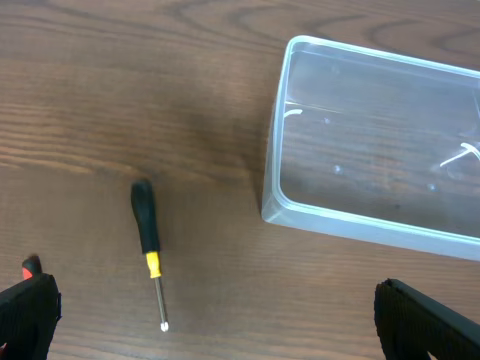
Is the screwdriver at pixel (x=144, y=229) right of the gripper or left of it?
Left.
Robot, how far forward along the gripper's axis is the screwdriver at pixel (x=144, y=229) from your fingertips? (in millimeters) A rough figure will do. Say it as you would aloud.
Two hundred two millimetres.
